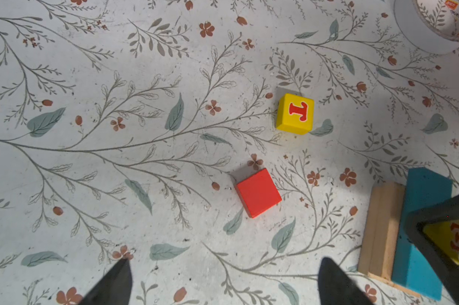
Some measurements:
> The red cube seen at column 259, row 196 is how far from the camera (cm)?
21.4
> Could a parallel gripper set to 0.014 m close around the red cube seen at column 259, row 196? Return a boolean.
False
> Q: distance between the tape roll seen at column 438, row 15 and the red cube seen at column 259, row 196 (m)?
0.315
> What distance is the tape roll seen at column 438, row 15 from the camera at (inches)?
12.2
